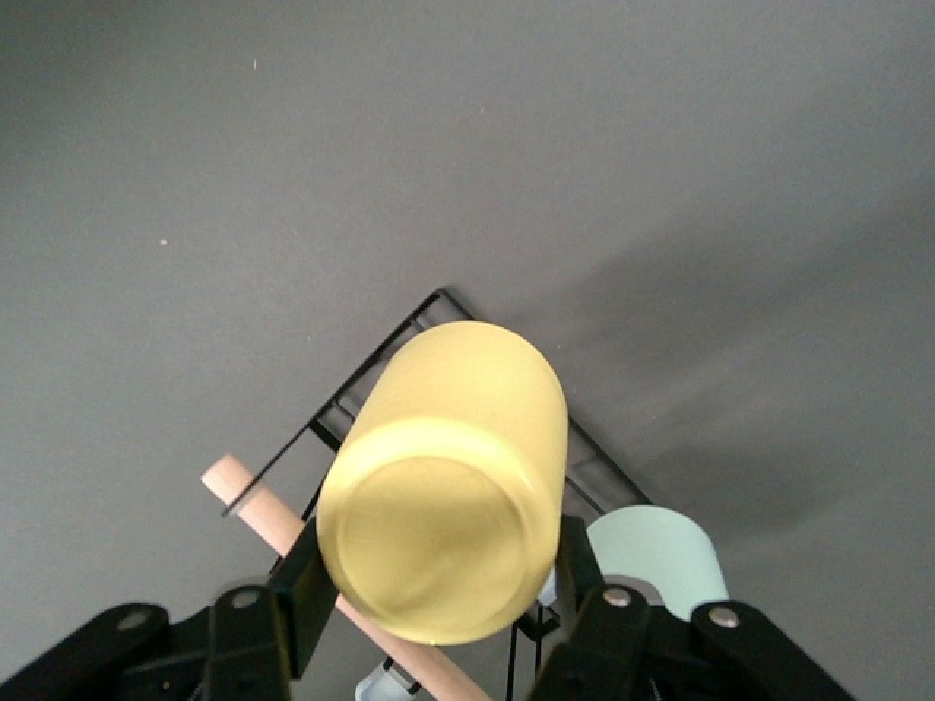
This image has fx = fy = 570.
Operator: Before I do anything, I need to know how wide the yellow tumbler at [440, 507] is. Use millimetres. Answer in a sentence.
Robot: Side to side, the width of the yellow tumbler at [440, 507] is about 53 millimetres.
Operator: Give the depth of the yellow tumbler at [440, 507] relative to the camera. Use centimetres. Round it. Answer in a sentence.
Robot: In camera coordinates, the yellow tumbler at [440, 507] has a depth of 12 centimetres.
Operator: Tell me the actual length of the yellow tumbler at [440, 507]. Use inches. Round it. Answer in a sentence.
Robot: The longest visible dimension of the yellow tumbler at [440, 507] is 4 inches.
